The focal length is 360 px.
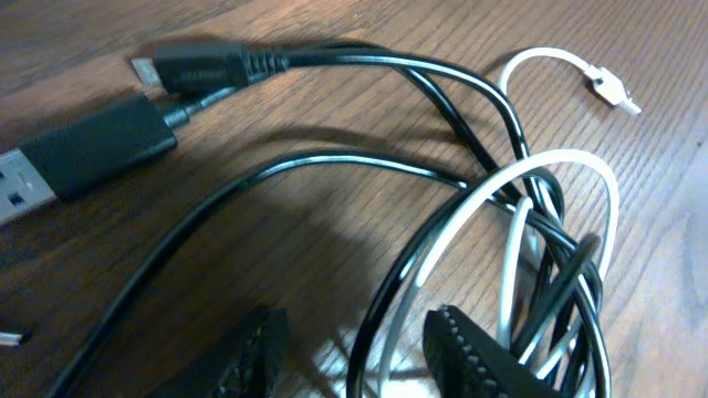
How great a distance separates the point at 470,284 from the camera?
13.1 cm

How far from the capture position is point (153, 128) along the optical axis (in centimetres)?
8.9

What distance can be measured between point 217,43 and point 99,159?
0.04 meters

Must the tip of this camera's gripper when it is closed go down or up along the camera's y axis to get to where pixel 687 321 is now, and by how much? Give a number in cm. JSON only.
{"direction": "down", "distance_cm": 3.2}

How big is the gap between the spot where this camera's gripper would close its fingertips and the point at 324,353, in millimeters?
18

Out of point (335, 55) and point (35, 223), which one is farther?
point (335, 55)

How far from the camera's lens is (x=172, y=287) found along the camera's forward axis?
9.0 centimetres

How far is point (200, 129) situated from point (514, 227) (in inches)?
4.15

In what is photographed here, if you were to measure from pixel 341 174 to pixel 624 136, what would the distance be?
0.16m

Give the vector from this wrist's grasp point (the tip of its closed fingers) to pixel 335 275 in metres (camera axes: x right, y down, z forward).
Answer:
(-0.005, -0.011, 0.014)

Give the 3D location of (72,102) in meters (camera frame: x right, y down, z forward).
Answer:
(-0.068, -0.023, 0.085)

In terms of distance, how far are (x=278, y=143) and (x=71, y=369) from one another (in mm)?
73

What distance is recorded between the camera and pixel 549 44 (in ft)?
0.54

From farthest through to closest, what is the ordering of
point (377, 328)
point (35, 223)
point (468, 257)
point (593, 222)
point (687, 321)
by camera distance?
point (687, 321)
point (593, 222)
point (468, 257)
point (377, 328)
point (35, 223)

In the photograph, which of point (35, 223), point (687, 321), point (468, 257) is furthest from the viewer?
point (687, 321)

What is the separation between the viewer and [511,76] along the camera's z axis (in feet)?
0.50

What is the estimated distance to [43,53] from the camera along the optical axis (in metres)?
0.08

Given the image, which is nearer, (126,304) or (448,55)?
(126,304)

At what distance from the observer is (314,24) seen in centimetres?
11.5

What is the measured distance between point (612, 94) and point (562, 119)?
0.129 ft

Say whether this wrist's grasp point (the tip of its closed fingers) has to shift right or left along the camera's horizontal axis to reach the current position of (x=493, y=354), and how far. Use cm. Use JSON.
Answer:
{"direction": "right", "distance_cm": 2.8}

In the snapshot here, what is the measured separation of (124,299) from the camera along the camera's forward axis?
8.5 cm

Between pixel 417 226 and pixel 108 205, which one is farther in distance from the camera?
pixel 417 226

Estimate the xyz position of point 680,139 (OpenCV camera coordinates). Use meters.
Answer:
(0.190, -0.035, 0.208)

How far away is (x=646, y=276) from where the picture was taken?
17.9cm

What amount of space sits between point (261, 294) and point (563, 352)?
4.00 inches

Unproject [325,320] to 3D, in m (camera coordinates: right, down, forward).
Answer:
(-0.009, 0.036, 0.107)
